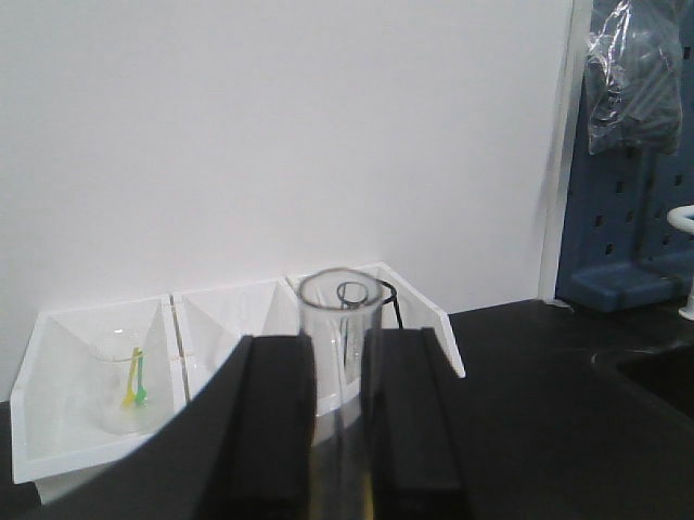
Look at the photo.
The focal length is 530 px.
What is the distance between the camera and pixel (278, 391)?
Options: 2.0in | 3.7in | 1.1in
3.7in
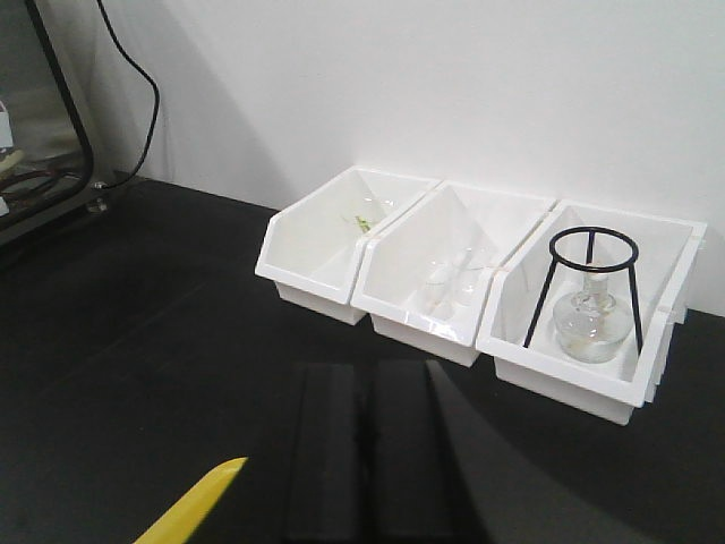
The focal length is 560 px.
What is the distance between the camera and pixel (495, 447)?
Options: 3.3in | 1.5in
3.3in
